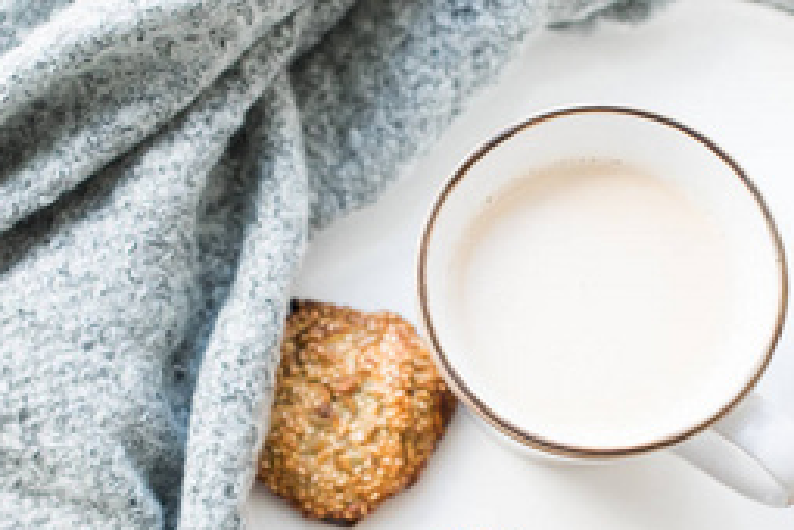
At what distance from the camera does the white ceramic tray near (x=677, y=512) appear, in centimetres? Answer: about 62.3 cm
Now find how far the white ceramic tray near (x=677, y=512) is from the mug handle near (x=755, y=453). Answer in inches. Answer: about 1.9 in
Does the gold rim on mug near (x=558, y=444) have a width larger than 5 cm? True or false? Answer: true
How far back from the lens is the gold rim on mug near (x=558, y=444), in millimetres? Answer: about 579 mm
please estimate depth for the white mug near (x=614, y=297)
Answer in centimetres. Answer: about 60.1 cm
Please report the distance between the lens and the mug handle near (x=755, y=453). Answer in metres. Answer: about 0.581 m
